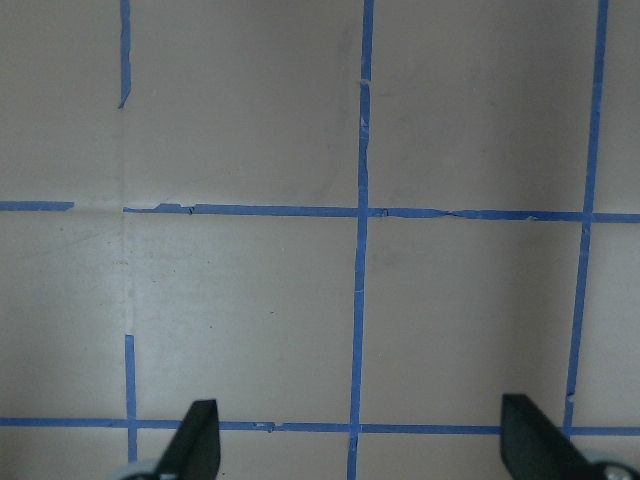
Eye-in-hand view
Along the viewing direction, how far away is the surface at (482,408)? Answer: 518 mm
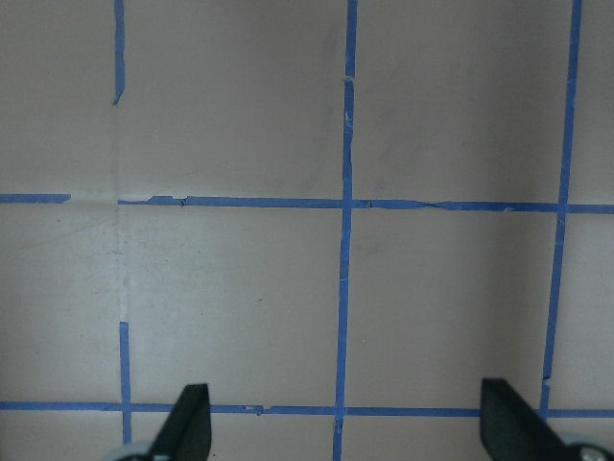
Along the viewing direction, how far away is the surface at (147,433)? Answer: 522 mm
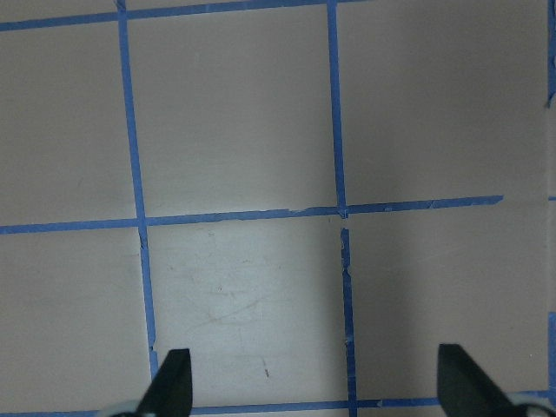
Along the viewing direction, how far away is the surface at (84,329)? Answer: 499 mm
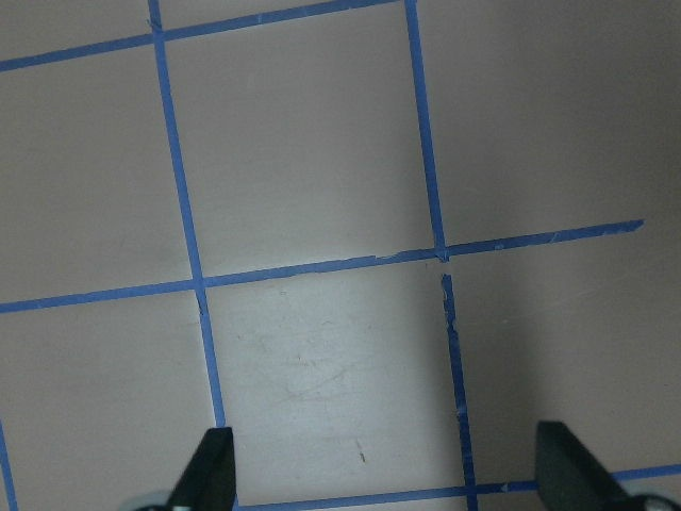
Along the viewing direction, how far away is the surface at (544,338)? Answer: 472 mm
